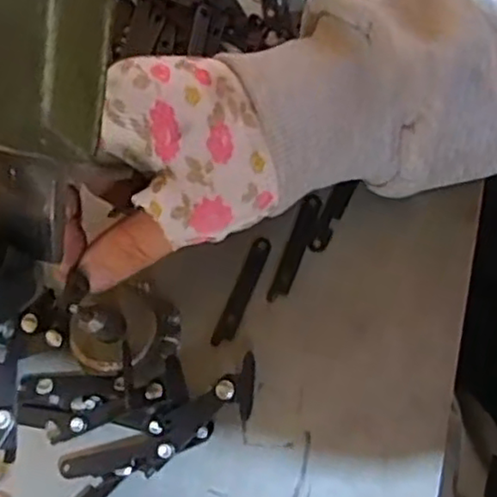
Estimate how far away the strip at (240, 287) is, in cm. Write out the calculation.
Endpoints: (265, 237), (216, 346)
Real size ≈ 5.5 cm
Size in the image = √((265 − 216)² + (346 − 237)²) = 120 px
Focal length ≈ 680 px
Distance from the camera = focal length × real size ÷ size in the image = 680 × 5.5 ÷ 120 = 31.2 cm
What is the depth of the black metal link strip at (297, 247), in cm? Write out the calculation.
Endpoints: (314, 194), (275, 299)
Real size ≈ 5.3 cm
Size in the image = √((314 − 275)² + (299 − 194)²) = 112 px
Distance from the camera = focal length × real size ÷ size in the image = 680 × 5.3 ÷ 112 = 32.2 cm
